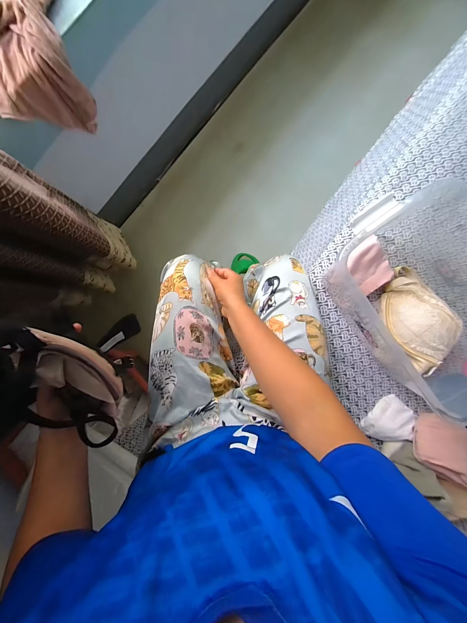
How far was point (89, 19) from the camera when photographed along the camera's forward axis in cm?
51.1

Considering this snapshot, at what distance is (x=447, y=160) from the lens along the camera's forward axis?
0.555 metres

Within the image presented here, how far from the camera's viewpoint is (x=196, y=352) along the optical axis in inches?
18.32

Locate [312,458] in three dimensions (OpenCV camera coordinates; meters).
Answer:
(0.087, 0.161, 0.279)

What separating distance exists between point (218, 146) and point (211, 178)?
130 millimetres

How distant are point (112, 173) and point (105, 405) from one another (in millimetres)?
771

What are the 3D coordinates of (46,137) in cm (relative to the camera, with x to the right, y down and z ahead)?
(-42.5, -39.5, 57.6)

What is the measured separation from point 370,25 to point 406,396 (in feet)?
4.654

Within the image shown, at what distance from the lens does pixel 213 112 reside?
1018 mm

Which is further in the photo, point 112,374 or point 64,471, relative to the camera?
point 64,471

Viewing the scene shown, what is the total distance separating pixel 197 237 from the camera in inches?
41.97

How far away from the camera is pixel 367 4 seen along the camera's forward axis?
3.366ft

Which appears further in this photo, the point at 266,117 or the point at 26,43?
the point at 266,117

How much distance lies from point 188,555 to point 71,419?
241 millimetres

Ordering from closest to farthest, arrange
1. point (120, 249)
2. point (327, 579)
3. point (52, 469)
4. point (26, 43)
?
point (327, 579)
point (52, 469)
point (26, 43)
point (120, 249)

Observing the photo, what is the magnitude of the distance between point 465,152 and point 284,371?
640 millimetres

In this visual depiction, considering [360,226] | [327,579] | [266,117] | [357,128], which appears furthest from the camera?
[266,117]

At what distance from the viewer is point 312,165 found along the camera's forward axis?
984mm

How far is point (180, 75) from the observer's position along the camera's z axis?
76.7 cm

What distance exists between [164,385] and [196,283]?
0.634 ft

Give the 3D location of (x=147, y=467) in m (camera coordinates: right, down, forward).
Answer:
(-0.129, 0.234, 0.380)

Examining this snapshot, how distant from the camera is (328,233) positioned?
0.673 metres

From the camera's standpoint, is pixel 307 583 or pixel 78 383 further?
pixel 78 383
